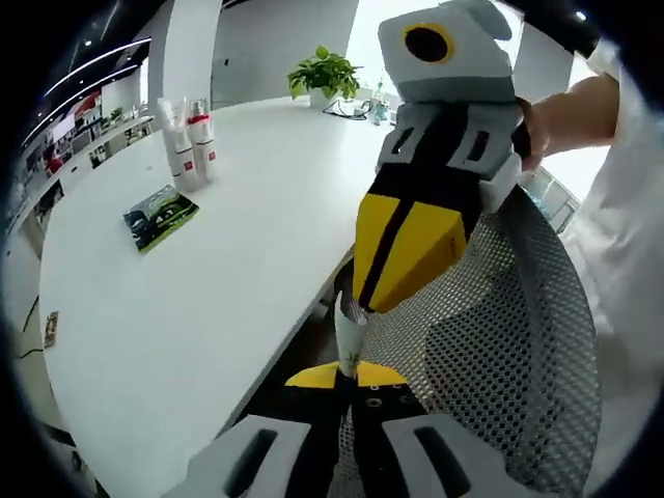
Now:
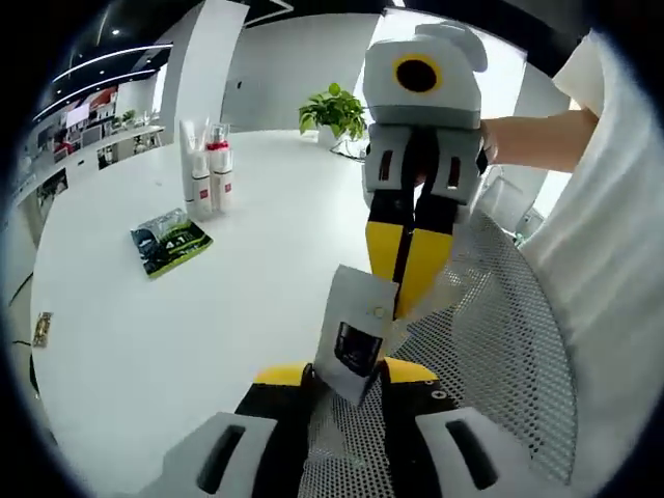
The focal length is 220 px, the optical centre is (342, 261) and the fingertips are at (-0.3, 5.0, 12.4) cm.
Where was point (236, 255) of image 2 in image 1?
[224, 219]
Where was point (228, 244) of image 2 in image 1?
[216, 209]
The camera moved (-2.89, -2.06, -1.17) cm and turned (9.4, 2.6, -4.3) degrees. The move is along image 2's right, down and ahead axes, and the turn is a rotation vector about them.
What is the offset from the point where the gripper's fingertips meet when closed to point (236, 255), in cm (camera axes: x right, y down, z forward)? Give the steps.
Match in image 1: (224, 219)
Lens distortion: too large to triangulate
Depth by eye ≈ 28.4 cm
Right of the camera ≈ -15.0 cm
Down from the camera ≈ -0.9 cm
From the fingertips = (right, down, depth) - fingertips = (-15.0, -0.9, 28.4) - (-0.3, 5.0, 12.4) = (-14.7, -5.9, 16.0) cm
Between the fingers? no
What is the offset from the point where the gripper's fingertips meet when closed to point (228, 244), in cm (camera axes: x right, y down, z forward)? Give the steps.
Match in image 1: (216, 209)
Lens distortion: too large to triangulate
Depth by eye ≈ 29.7 cm
Right of the camera ≈ -17.0 cm
Down from the camera ≈ -2.6 cm
From the fingertips = (right, down, depth) - fingertips = (-17.0, -2.6, 29.7) - (-0.3, 5.0, 12.4) = (-16.7, -7.6, 17.3) cm
Between the fingers? no
